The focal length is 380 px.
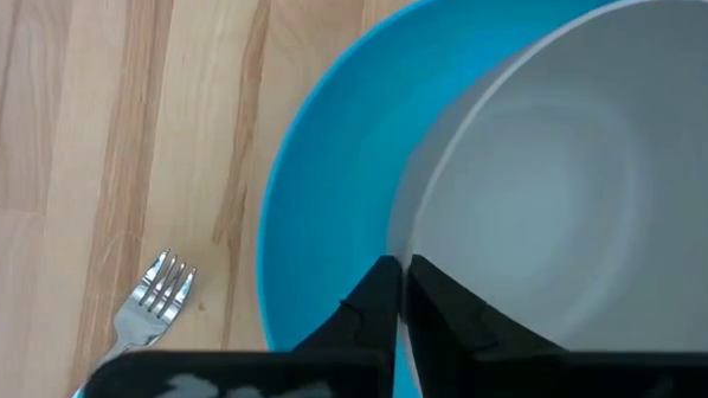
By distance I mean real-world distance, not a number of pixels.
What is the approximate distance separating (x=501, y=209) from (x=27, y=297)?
21.5 cm

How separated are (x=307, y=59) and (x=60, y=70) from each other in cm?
11.7

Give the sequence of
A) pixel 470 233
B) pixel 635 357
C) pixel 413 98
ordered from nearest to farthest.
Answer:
pixel 635 357 < pixel 470 233 < pixel 413 98

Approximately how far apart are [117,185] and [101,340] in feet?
0.24

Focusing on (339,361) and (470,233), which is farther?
(470,233)

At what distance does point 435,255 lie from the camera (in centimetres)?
14.9

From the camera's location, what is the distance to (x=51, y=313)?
0.18 meters

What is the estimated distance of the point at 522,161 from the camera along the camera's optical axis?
0.15 meters

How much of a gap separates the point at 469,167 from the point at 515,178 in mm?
24

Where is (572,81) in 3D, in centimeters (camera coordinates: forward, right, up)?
(13.9, 8.1, 4.4)

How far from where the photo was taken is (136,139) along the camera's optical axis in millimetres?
185

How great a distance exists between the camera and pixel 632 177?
0.529 ft

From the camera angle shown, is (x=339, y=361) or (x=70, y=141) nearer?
(x=339, y=361)

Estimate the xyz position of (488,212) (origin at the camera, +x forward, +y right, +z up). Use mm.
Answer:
(156, 56, -6)

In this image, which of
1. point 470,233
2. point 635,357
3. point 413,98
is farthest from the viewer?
point 413,98

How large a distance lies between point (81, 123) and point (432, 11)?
0.17 meters

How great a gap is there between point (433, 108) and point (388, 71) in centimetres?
2.8

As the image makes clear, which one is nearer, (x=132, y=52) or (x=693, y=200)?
(x=693, y=200)

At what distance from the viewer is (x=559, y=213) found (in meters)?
0.16

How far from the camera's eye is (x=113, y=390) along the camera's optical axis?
0.04 m

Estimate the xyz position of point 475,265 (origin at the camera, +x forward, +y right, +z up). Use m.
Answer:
(0.160, 0.052, -0.028)

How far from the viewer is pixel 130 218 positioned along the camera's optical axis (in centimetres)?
18.1

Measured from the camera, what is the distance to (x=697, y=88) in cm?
13.6
